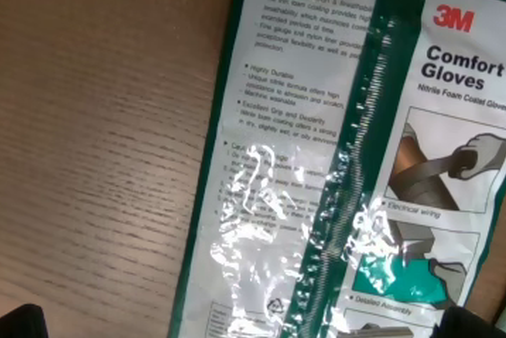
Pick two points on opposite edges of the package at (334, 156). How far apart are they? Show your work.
True size ≈ 13.1 cm
Edges: (208, 132), (505, 190)
Size in the image = √((505 - 208)² + (190 - 132)²) = 303 px
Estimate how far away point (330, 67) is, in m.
0.18
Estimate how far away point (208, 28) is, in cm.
19.7
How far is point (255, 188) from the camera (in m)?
0.20
